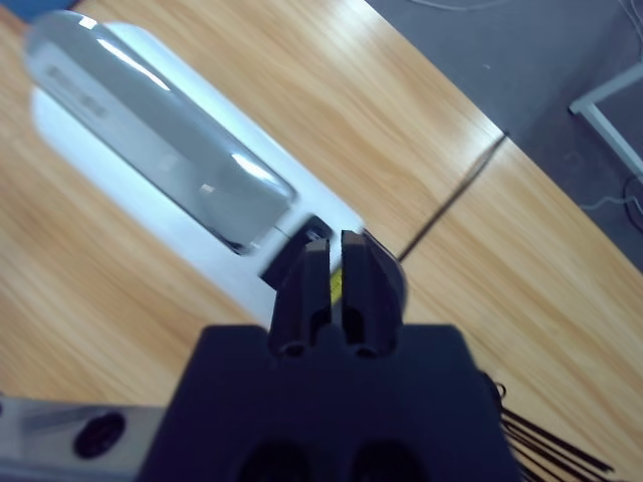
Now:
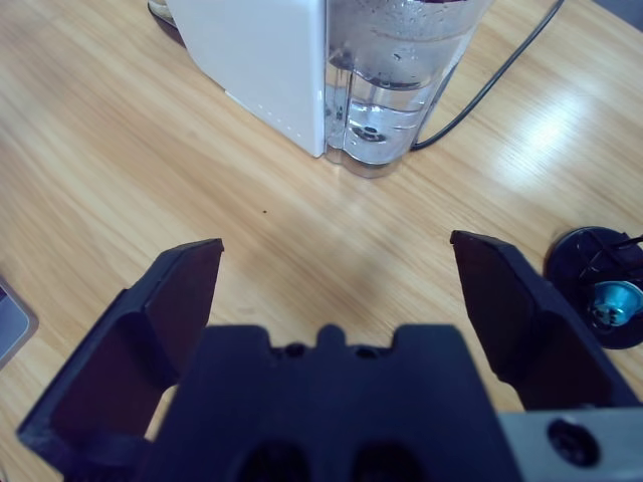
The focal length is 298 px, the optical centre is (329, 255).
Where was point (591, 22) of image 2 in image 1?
[512, 172]
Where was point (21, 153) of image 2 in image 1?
[13, 299]
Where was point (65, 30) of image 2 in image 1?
[28, 158]
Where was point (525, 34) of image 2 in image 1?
[452, 189]
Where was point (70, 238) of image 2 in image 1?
[74, 380]
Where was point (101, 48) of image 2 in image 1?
[72, 187]
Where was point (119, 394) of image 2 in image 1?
on the gripper
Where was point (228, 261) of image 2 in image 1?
hidden
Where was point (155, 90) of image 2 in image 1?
[131, 240]
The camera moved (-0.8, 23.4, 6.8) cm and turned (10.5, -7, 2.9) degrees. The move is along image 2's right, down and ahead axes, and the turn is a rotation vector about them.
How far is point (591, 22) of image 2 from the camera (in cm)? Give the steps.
Same point in image 1: (512, 172)
Lens distortion: too large to triangulate
Depth by eye ≈ 35.4 cm
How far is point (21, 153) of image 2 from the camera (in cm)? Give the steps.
Same point in image 1: (13, 299)
Lens distortion: too large to triangulate
Depth by eye ≈ 28.8 cm
